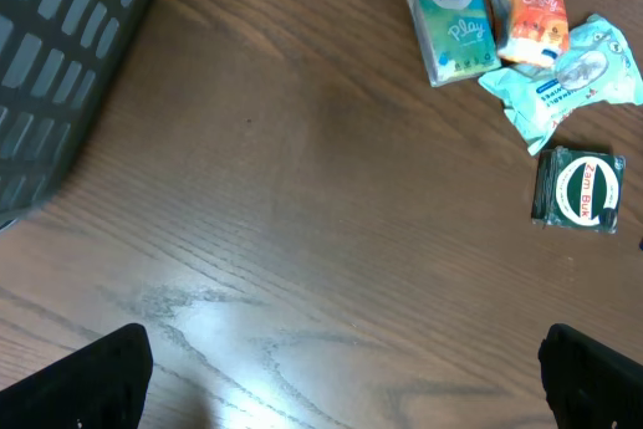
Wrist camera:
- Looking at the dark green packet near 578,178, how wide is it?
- From the image, the width of the dark green packet near 578,178 is estimated at 2.5in.
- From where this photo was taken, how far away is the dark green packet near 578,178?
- From the viewpoint of this photo, the dark green packet near 578,178 is 12.7in away.
